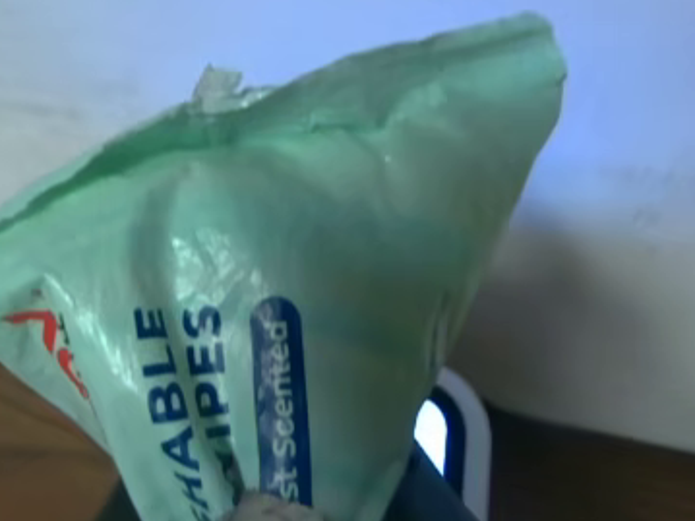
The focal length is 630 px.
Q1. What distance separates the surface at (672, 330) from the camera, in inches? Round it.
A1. about 10in

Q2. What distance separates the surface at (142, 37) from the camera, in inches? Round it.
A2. about 8in

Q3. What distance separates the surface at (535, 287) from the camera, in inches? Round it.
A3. about 10in

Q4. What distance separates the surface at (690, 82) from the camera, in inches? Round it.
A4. about 7in

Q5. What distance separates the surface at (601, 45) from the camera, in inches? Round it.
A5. about 7in

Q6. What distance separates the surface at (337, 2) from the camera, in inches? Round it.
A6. about 7in

